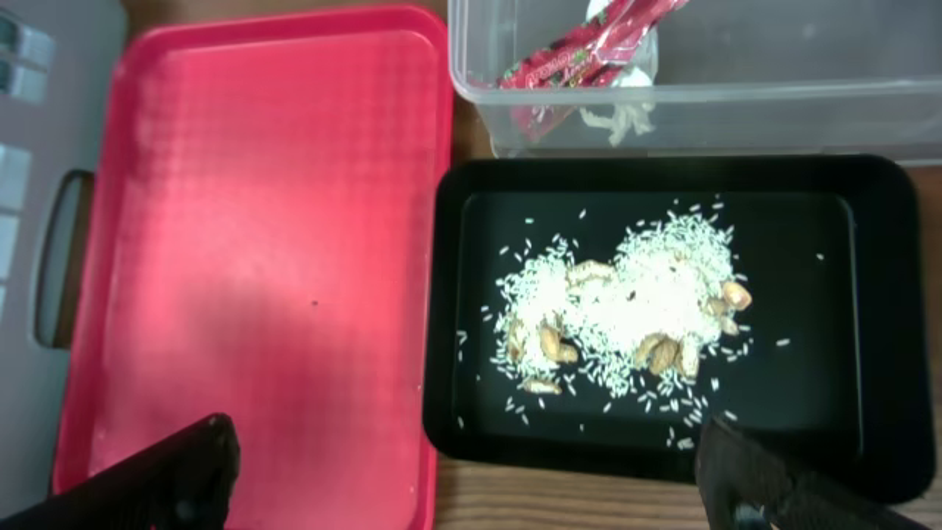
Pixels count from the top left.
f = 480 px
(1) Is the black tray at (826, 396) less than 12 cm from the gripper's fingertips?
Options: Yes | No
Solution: No
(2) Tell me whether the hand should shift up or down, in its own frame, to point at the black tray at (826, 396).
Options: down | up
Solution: down
